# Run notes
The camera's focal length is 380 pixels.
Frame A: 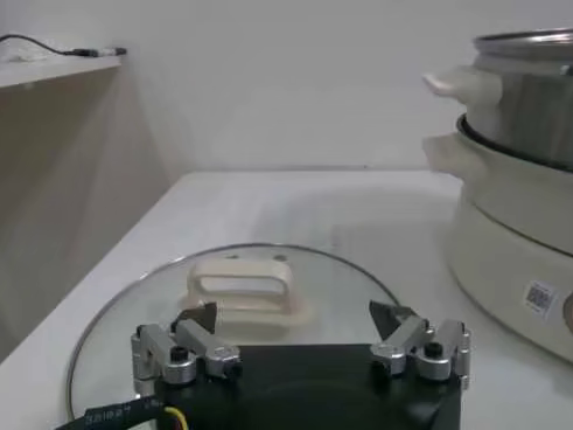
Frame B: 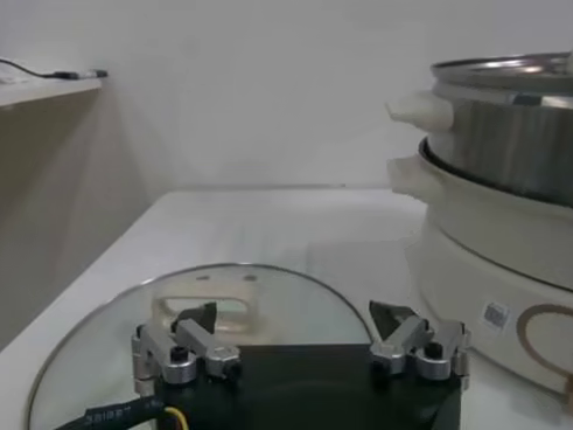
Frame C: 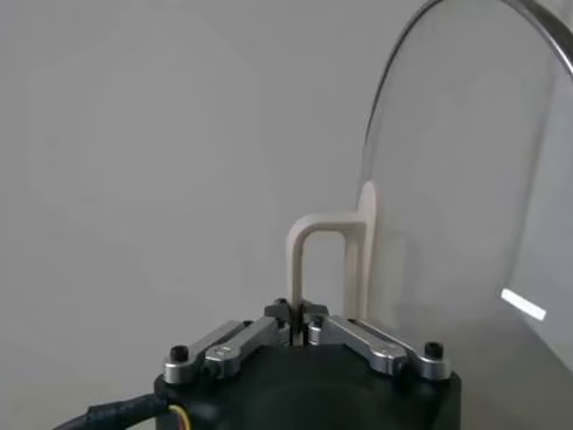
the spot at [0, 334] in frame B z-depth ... 35.6 inches
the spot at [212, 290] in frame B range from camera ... 11.7 inches
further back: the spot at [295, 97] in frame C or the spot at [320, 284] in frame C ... The spot at [320, 284] in frame C
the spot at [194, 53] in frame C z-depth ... 21.3 inches
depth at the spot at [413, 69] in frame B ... 24.1 inches
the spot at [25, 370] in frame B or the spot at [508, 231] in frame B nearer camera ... The spot at [508, 231] in frame B
